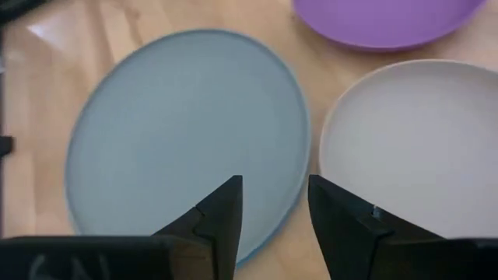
**Question:** Is the white plate located at 412,140 sitting left or right of the fingertips? Reply in plain English.
**Answer:** Should be right.

**Question:** lateral offset of the grey plate located at 187,133 from the gripper fingers? Give it in centimeters. Reply in plain English.
**Answer:** That's 7.9 cm left.

**Question:** the depth at the white plate located at 412,140? Give it in centimeters. Reply in plain English.
**Answer:** Around 22.7 cm.

**Question:** What is the forward (approach-axis) distance from the jaw tips to the grey plate located at 187,133? Give it in centimeters. Reply in plain English.
**Answer:** Approx. 16.5 cm.

